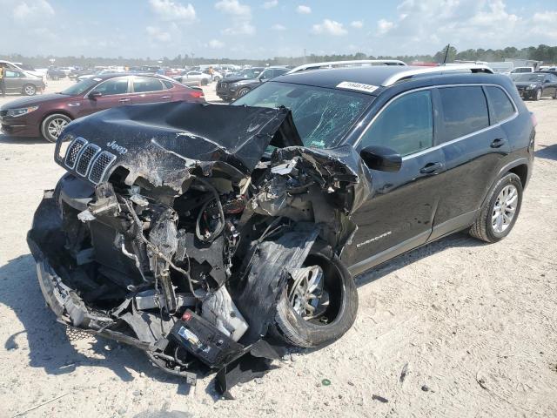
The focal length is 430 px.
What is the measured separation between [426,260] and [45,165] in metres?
6.96

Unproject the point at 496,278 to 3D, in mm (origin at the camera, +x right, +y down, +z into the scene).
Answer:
(2125, 674, 4234)

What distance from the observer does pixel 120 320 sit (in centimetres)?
275

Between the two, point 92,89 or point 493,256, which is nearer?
point 493,256

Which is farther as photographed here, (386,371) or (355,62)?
(355,62)

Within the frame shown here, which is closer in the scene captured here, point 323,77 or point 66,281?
point 66,281

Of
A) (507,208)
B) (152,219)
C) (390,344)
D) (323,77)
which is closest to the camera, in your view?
(152,219)

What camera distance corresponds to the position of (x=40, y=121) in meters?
10.1

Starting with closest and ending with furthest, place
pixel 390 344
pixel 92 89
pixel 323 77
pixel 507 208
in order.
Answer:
pixel 390 344
pixel 323 77
pixel 507 208
pixel 92 89

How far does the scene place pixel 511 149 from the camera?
455 centimetres

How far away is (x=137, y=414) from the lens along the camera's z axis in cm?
256

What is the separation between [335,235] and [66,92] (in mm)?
9932

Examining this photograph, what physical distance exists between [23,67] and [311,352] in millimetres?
26734

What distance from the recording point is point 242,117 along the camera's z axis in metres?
3.25

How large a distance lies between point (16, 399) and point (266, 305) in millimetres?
1629

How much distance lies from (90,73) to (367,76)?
1653 inches

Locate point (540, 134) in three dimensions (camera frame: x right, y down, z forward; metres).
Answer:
(7.31, -2.08, 12.15)

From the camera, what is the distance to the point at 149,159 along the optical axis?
279 centimetres

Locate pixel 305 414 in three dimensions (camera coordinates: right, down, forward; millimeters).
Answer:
(159, 1228, 2604)

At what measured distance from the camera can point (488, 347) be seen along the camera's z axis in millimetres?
3234

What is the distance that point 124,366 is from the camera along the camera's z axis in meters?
2.96

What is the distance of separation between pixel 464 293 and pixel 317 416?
81.3 inches

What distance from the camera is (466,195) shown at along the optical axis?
4203mm
